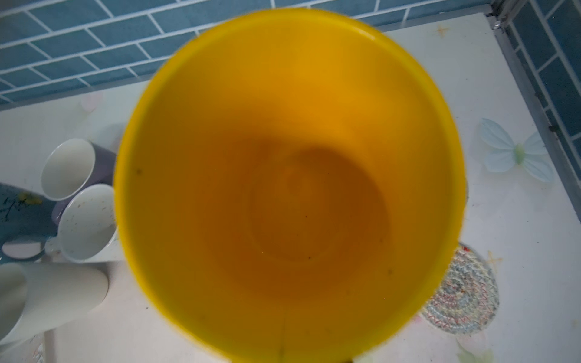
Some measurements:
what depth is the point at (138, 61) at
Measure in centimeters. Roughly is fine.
45 centimeters or so.
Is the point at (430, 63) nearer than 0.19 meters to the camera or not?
nope
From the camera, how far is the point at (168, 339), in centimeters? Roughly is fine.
30 centimeters from the camera.
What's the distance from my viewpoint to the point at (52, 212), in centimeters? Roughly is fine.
The point at (52, 212) sits about 30 centimeters away.
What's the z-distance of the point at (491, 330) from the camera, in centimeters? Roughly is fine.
Maybe 25 centimeters.
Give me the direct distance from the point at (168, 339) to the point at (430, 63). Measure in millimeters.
I get 599 millimeters.
